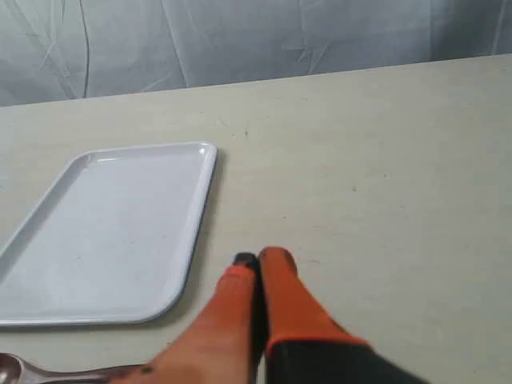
[INFO] required lateral move for the tray seen at x=104, y=231: left
[INFO] fingertip centering move for the spoon seen at x=48, y=373 (cm; use signs: + is right and down): (-15.1, 16.3)
[INFO] the tray seen at x=104, y=231 forward separation from the gripper tips along the approach axis (cm): 26.3
[INFO] forward reach from the fingertips to the spoon seen at x=48, y=373 (cm): 12.3
